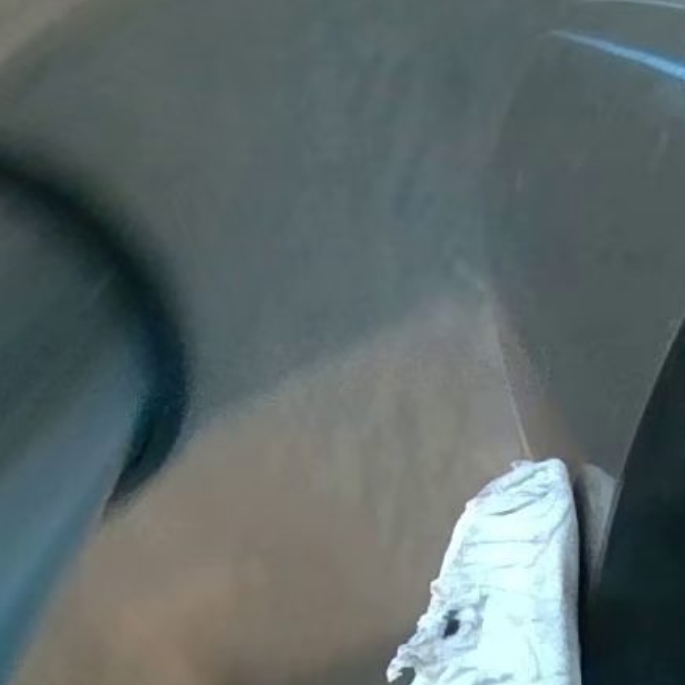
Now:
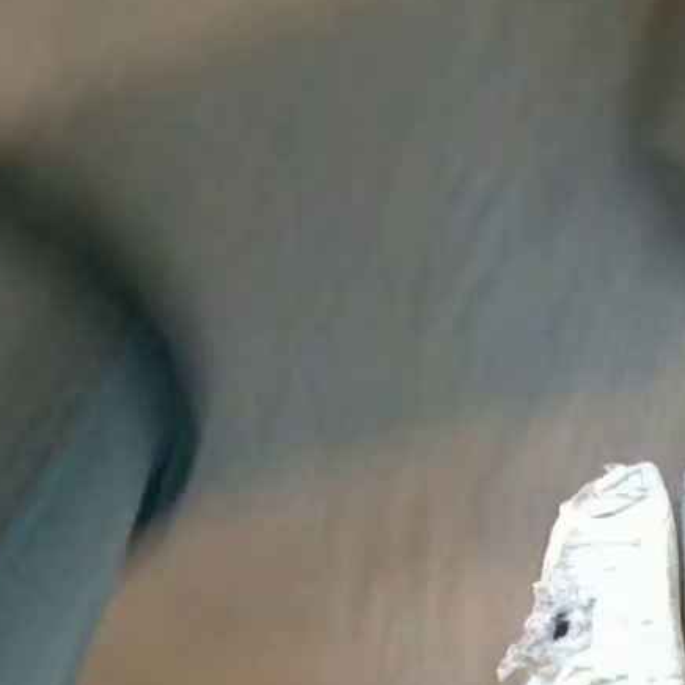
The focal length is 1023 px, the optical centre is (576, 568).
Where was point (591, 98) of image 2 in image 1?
out of view
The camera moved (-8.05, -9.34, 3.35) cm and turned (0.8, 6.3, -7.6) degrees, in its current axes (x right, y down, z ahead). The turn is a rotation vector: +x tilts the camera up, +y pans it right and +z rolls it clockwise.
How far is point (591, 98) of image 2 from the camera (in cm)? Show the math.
Match in image 1: out of view, so can't triangulate
Depth by eye ≈ 47.8 cm
